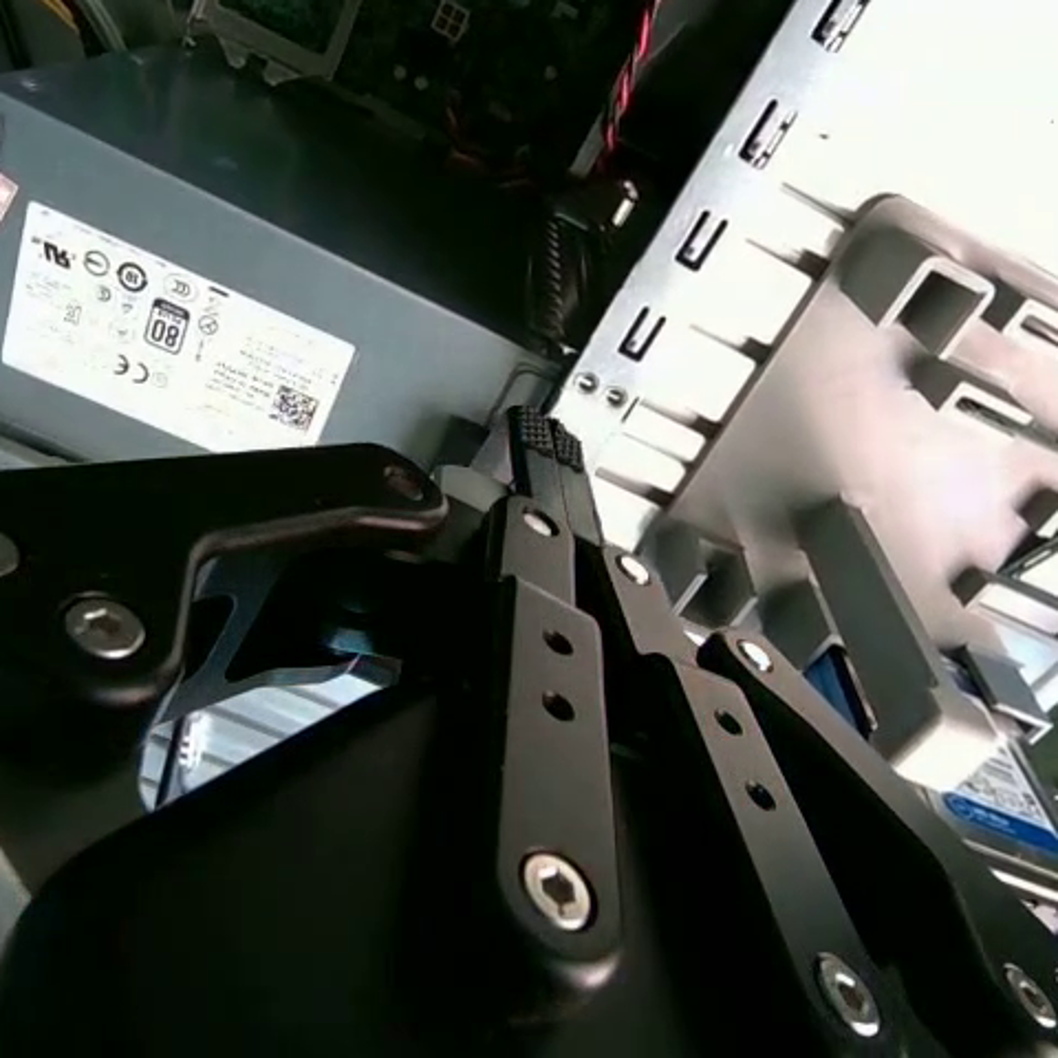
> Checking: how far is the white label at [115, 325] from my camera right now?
~20.4 centimeters
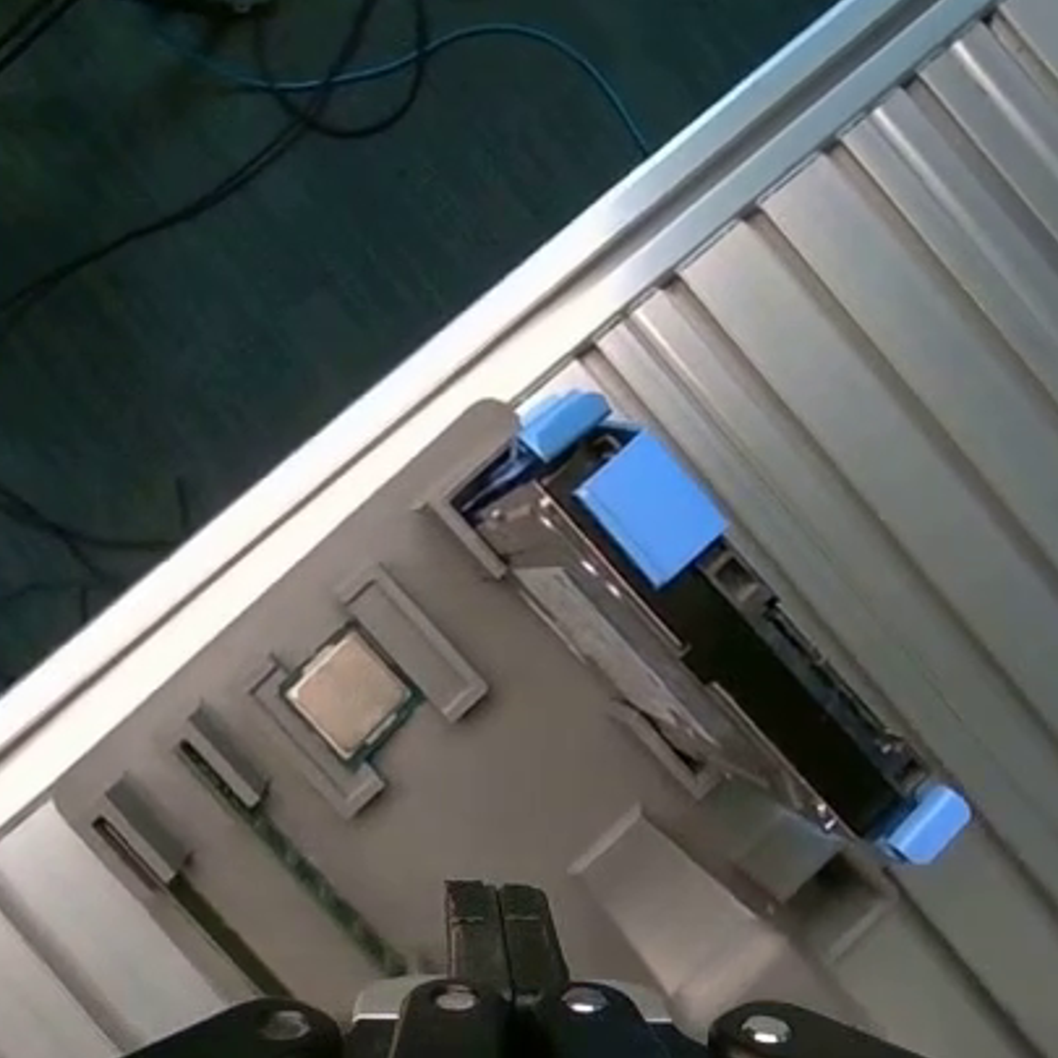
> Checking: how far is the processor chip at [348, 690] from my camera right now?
~34.5 centimeters
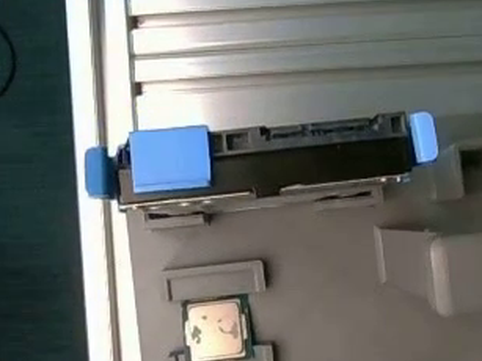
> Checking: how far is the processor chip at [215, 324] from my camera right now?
~34.6 centimeters
